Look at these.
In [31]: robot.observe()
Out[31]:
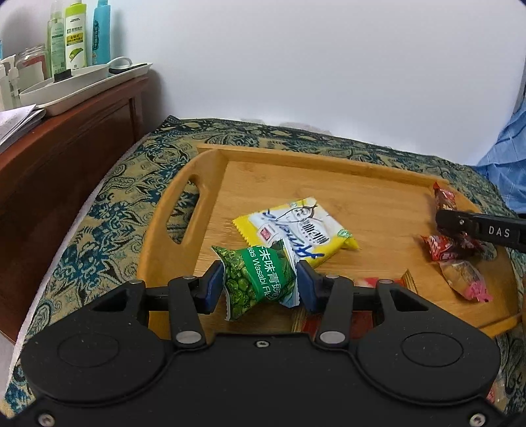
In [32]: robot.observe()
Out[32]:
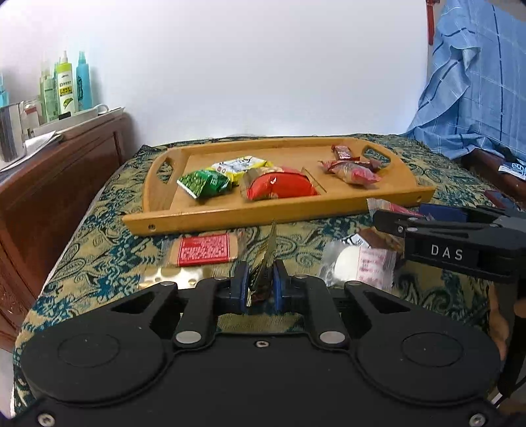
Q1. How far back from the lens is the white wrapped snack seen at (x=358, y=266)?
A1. 17 centimetres

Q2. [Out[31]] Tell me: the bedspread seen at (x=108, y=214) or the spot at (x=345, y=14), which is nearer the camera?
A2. The bedspread seen at (x=108, y=214)

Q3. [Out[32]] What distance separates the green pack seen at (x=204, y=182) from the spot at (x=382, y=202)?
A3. 19 centimetres

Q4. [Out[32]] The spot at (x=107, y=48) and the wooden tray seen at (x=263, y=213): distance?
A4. 67 centimetres

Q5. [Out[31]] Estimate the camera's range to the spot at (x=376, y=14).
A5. 34 centimetres

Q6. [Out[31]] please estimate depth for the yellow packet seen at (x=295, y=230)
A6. 19 centimetres

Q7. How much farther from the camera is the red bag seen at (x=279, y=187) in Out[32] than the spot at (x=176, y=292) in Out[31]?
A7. 16 centimetres

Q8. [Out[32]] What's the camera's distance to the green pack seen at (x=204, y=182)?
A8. 27 centimetres

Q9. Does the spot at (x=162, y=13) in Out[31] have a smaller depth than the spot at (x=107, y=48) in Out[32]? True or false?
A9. True

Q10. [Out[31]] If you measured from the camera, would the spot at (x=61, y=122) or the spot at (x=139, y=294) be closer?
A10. The spot at (x=139, y=294)

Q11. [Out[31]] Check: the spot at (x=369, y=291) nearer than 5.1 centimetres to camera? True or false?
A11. False

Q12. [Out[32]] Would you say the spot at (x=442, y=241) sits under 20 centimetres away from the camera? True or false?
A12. True

